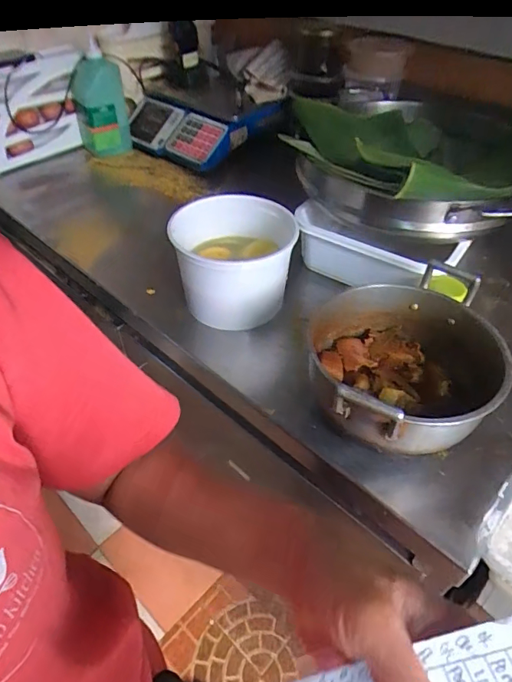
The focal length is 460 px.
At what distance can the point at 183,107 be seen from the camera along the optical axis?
36.68 inches

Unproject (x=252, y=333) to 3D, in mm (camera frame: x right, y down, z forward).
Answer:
(-5, -10, 611)

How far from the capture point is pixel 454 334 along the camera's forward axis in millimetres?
529

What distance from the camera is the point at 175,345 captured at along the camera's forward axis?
595 millimetres

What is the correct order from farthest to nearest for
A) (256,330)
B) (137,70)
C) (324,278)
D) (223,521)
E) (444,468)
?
(137,70)
(324,278)
(256,330)
(444,468)
(223,521)

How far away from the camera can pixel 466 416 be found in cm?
39.5

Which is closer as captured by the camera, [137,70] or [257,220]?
[257,220]

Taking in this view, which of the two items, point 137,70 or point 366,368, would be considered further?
point 137,70

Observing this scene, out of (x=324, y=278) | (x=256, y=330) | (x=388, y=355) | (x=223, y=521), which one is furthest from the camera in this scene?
(x=324, y=278)

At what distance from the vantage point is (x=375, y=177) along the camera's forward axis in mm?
518

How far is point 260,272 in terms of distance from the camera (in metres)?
0.527

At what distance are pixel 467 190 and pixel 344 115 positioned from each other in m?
0.324

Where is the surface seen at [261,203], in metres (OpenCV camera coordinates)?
(0.008, -0.186, 0.622)

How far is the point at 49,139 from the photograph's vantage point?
2.971 feet

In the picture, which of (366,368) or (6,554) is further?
(366,368)

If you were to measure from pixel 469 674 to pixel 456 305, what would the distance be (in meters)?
0.407

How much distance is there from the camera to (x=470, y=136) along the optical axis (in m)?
0.760

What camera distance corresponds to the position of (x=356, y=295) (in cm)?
55.1

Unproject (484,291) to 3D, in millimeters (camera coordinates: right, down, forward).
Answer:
(349, -76, 703)

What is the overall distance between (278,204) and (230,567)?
1.532 ft

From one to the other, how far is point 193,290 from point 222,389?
0.426ft

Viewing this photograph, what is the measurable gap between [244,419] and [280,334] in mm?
120

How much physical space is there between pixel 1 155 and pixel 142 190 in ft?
0.885
